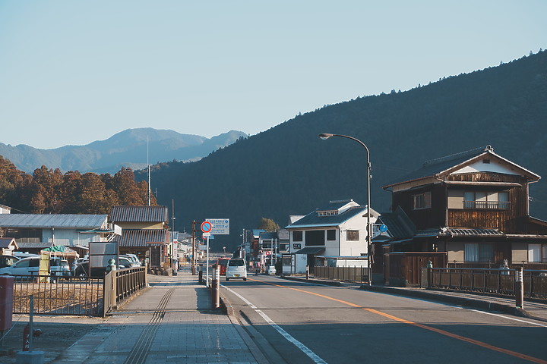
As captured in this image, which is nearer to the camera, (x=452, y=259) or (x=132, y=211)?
(x=452, y=259)

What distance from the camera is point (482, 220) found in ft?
126

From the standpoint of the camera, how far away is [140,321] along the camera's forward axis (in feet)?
52.2

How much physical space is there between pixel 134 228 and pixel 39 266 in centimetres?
3682

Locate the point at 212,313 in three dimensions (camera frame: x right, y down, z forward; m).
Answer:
(-1.80, 3.88, 17.80)

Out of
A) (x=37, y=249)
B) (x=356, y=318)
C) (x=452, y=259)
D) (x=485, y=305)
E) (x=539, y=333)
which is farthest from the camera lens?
(x=37, y=249)

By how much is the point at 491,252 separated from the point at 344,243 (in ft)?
126

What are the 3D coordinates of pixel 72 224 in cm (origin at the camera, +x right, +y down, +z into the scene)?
(-2170, 455, 6538)

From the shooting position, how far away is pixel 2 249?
5409 centimetres

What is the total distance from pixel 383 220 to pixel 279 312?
79.6 ft

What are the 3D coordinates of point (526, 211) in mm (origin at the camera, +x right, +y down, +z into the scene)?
(16454, 1949, 39312)

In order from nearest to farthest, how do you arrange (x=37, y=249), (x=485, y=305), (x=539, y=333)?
(x=539, y=333), (x=485, y=305), (x=37, y=249)

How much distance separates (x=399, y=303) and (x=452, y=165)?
1954 centimetres

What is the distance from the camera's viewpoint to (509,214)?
128ft

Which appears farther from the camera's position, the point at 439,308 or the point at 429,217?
the point at 429,217

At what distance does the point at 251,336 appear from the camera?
43.5 feet

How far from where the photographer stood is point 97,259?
3516 centimetres

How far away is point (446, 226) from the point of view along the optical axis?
122 ft

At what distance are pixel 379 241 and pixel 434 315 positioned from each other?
24.4 m

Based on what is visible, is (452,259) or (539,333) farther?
(452,259)

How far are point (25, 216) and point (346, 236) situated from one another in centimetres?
3805

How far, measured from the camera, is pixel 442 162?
4244 cm

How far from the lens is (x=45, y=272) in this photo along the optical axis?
3275 centimetres
